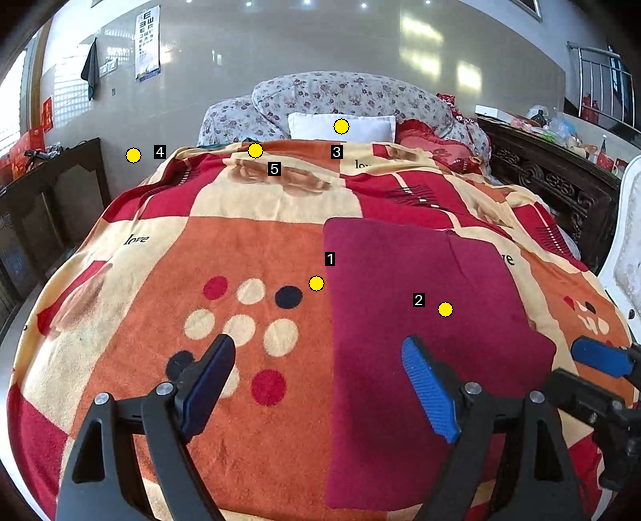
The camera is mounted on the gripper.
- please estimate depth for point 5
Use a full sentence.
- The camera is separated from point 5 by 53.5 cm.
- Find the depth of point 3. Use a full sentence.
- Point 3 sits 78.3 cm from the camera.
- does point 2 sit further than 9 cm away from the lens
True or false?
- True
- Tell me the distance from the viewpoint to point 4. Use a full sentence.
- Point 4 appears at a camera distance of 110.9 cm.
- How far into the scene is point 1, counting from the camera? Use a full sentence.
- The distance between the lens and point 1 is 26.4 cm.
